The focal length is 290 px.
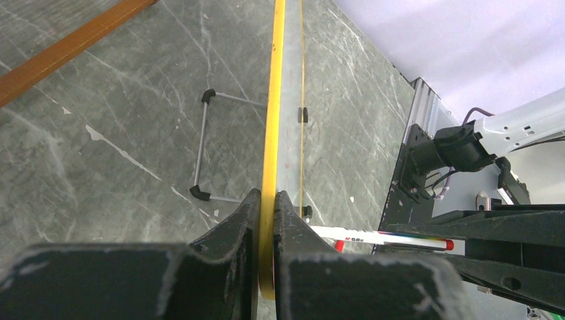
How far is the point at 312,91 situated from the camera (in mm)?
535

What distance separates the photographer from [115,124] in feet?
1.091

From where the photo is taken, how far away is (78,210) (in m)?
0.287

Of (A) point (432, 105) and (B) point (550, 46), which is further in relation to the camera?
(A) point (432, 105)

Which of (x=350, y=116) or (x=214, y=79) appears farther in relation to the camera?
(x=350, y=116)

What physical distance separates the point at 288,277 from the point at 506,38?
842 mm

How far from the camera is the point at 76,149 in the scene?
0.303m

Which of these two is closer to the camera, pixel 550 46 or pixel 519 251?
pixel 519 251

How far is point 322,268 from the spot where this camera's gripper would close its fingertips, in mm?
116

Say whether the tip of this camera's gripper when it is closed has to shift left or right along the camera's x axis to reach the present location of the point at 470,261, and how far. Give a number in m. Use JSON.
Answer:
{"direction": "right", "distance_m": 0.140}

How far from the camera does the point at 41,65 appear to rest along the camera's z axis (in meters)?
0.303

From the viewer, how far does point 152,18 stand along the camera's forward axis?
15.92 inches

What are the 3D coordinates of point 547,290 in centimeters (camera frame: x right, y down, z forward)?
(16.2, 7.8, 17.4)

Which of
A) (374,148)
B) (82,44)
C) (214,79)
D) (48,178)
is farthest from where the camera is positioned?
(374,148)

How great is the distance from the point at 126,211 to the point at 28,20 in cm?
24.1

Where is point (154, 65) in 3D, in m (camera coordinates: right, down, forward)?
(-0.170, -0.129, 0.382)

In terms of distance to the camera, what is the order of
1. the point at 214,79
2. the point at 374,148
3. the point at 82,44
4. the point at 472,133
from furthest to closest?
the point at 374,148 → the point at 472,133 → the point at 214,79 → the point at 82,44

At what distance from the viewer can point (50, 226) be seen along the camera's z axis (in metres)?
0.271

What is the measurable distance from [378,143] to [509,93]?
424 millimetres

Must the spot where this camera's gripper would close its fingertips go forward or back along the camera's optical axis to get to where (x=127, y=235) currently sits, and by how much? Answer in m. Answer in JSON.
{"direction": "forward", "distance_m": 0.153}

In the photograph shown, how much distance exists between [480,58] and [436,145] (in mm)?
311

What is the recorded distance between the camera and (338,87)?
1.910 ft

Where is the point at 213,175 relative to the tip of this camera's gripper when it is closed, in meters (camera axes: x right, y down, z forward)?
(-0.083, 0.001, 0.227)

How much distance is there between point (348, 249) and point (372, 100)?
34.2cm

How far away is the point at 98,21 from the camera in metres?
0.352

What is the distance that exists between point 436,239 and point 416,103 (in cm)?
59.2

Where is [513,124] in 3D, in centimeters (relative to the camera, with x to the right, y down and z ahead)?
(37.4, -6.1, 45.8)
